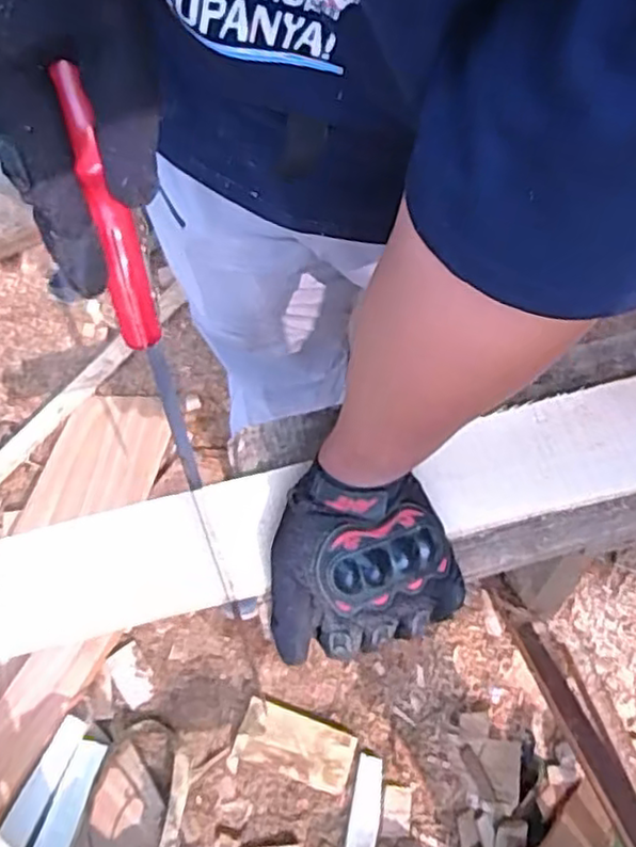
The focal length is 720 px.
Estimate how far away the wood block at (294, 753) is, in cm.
104.3
